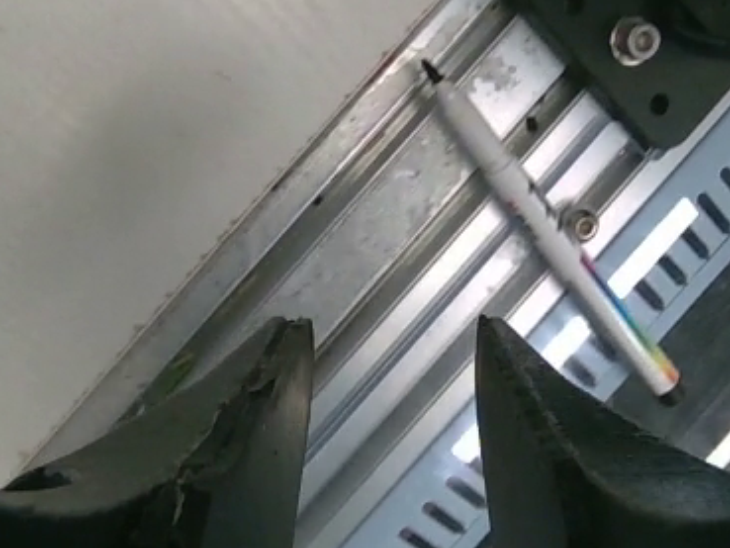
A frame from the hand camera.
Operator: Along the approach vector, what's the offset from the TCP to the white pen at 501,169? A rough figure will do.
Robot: 8 cm
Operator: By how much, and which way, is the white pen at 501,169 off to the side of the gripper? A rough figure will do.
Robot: right by 3 cm
